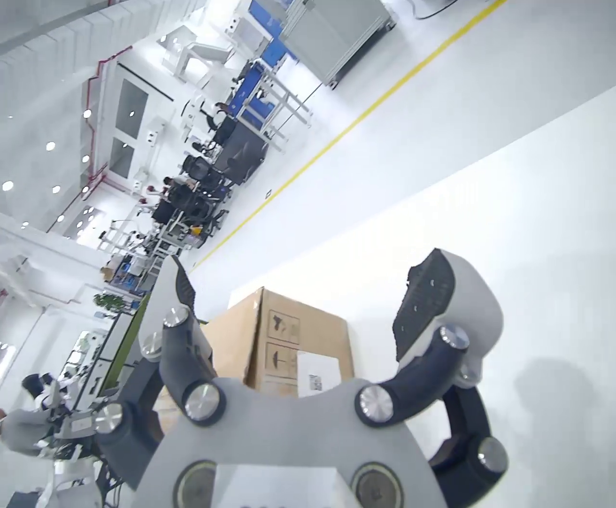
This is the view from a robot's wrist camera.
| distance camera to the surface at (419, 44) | 165.9 centimetres |
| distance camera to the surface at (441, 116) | 119.3 centimetres |
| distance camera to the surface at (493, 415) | 19.3 centimetres |
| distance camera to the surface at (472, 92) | 108.3 centimetres |
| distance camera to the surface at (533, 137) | 24.6 centimetres |
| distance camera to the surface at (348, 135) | 196.8 centimetres |
